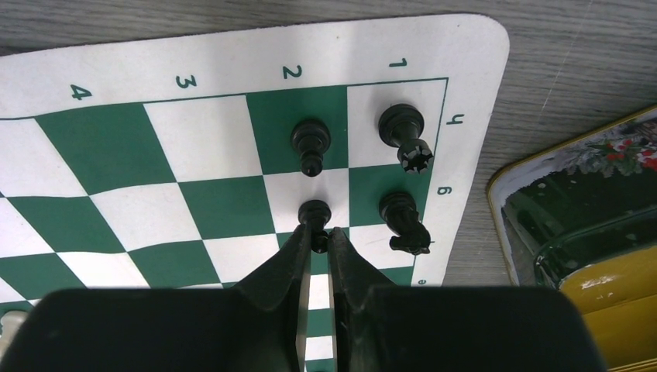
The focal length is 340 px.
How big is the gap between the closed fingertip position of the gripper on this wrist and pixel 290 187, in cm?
2.2

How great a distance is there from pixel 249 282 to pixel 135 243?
0.365 feet

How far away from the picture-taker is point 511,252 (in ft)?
0.550

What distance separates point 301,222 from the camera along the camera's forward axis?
0.515ft

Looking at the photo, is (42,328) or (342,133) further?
(342,133)

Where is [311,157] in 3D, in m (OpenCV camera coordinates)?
(-0.005, -0.011, 0.117)

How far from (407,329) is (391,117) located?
102mm

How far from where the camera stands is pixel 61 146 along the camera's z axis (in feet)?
0.418

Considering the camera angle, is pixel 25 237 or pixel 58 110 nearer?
pixel 58 110

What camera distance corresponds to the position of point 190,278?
187mm

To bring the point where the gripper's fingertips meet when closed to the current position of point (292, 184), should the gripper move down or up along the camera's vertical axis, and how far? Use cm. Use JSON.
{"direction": "up", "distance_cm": 2.0}

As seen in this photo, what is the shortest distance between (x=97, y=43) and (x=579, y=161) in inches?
7.22

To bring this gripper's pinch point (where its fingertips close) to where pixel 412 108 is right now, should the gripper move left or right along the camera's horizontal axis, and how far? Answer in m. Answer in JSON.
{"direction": "right", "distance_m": 0.036}

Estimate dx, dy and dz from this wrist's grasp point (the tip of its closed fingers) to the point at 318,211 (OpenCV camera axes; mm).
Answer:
(0, -8, 6)

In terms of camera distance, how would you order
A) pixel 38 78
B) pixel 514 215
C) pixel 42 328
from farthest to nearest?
1. pixel 514 215
2. pixel 38 78
3. pixel 42 328

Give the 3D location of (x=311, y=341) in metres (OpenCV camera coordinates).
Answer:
(-0.009, 0.110, 0.244)

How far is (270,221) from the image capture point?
162 mm

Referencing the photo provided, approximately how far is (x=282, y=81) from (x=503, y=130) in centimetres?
9.3

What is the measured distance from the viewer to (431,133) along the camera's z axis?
13.7 centimetres

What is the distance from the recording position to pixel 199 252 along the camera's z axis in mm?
173

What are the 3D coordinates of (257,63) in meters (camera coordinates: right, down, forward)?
(-0.023, -0.043, 0.114)

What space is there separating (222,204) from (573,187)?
0.146 metres

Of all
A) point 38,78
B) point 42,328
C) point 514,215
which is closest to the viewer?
point 42,328

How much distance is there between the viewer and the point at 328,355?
26.1 centimetres

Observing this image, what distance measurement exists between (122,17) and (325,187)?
95mm

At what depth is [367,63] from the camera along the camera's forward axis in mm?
117

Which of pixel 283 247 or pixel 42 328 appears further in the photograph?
pixel 283 247
